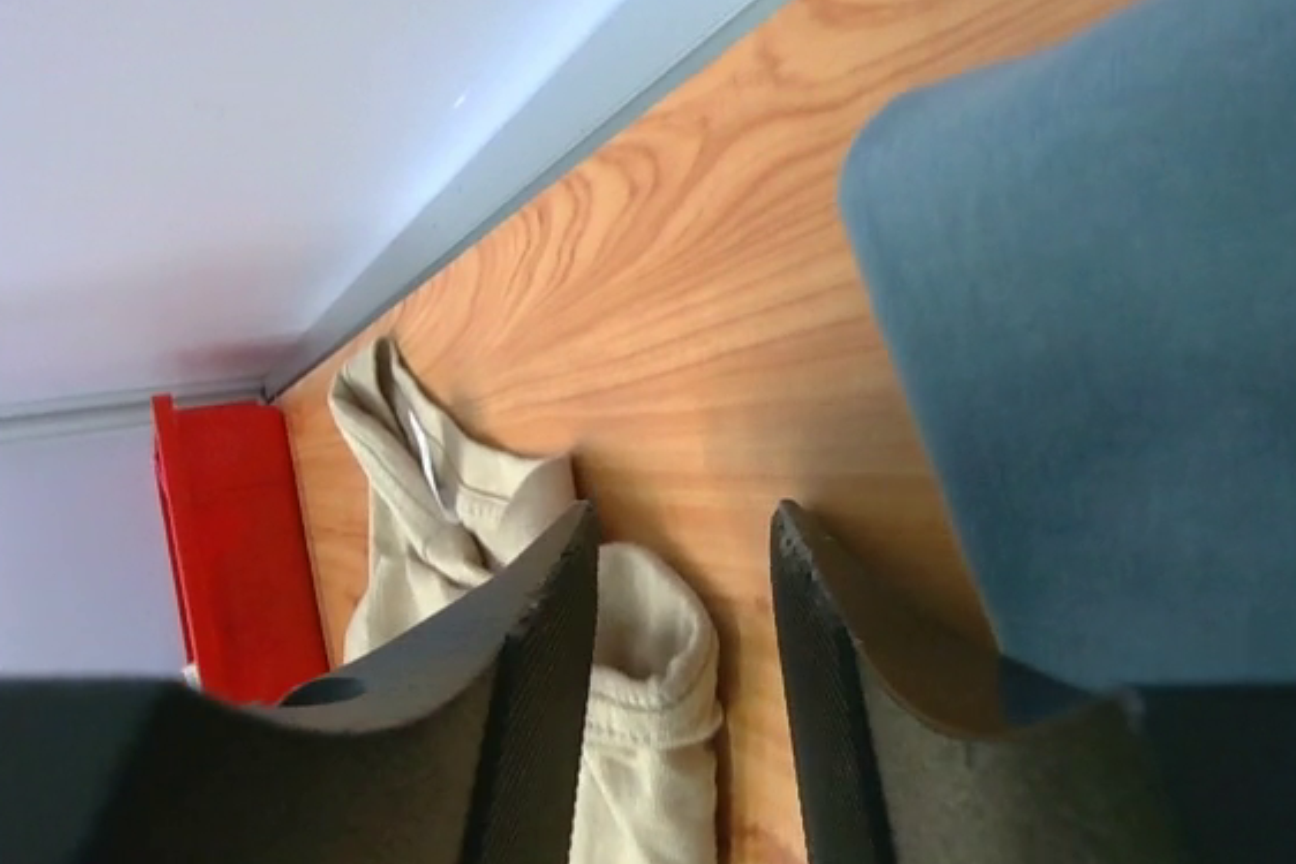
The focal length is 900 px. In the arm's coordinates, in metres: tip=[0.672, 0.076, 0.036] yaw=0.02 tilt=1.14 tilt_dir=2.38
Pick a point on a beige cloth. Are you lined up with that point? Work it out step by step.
Beige cloth: at (460, 503)
Where the gripper would land if lowered straight down: (759, 509)
Error right in the image: about -0.142 m
Error up in the image: about -0.033 m
Image right, in the arm's axes = (cos(yaw), sin(yaw)) = (cos(0.02), sin(0.02)) = (1.000, 0.020)
Image up, in the arm's axes = (-sin(yaw), cos(yaw)) = (-0.020, 1.000)
Move = error right * image right + error up * image up = -0.142 * (1.000, 0.020) + (-0.033) * (-0.020, 1.000) = (-0.141, -0.036) m
Target = tip + move = (0.672, 0.076) + (-0.141, -0.036) = (0.531, 0.040) m
Length of the move = sqrt((-0.141)^2 + (-0.036)^2) = 0.146 m
Lined up (within 0.02 m)? 0.146 >= 0.02, so no
